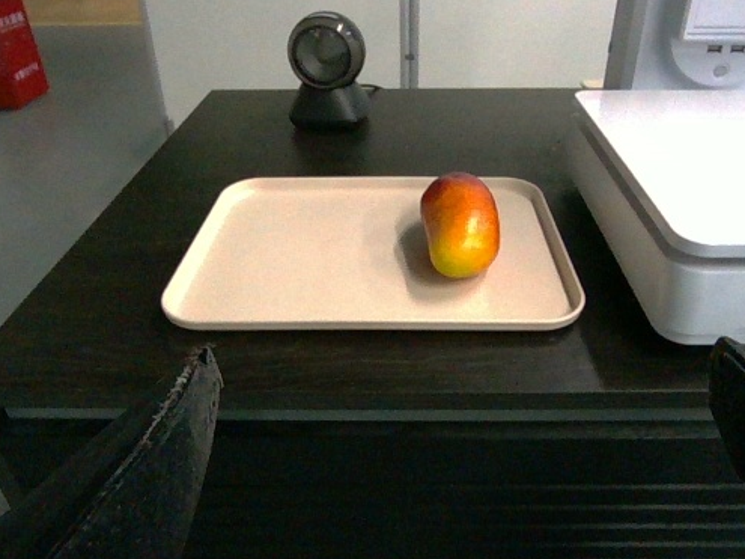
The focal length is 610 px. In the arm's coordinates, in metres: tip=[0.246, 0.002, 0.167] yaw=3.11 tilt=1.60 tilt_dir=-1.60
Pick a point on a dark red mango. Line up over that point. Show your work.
Dark red mango: at (461, 226)
Spot straight below the gripper: below the picture
Gap right in the picture ≈ 0.035 m
Gap up in the picture ≈ 0.316 m
Picture right, in the arm's axes = (cos(yaw), sin(yaw)) = (cos(3.11), sin(3.11)) = (-1.000, 0.032)
Picture up, in the arm's axes = (-sin(yaw), cos(yaw)) = (-0.032, -1.000)
Move = gap right × picture right + gap up × picture up = 0.035 × (-1.000, 0.032) + 0.316 × (-0.032, -1.000) = (-0.045, -0.315) m
New position = tip + move = (0.246, 0.002) + (-0.045, -0.315) = (0.201, -0.313) m
Length of the move = √((-0.045)² + (-0.315)²) = 0.318 m
Lined up before moving (within 0.02 m)? 0.318 ≥ 0.02, so no
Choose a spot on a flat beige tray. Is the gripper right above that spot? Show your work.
Flat beige tray: at (319, 261)
Spot straight below the gripper: below the picture
Gap right in the picture ≈ -0.075 m
Gap up in the picture ≈ 0.344 m
Picture right, in the arm's axes = (cos(yaw), sin(yaw)) = (cos(3.11), sin(3.11)) = (-1.000, 0.032)
Picture up, in the arm's axes = (-sin(yaw), cos(yaw)) = (-0.032, -1.000)
Move = gap right × picture right + gap up × picture up = -0.075 × (-1.000, 0.032) + 0.344 × (-0.032, -1.000) = (0.064, -0.346) m
New position = tip + move = (0.246, 0.002) + (0.064, -0.346) = (0.310, -0.344) m
Length of the move = √(0.064² + (-0.346)²) = 0.352 m
Lined up (within 0.02 m)? 0.352 ≥ 0.02, so no
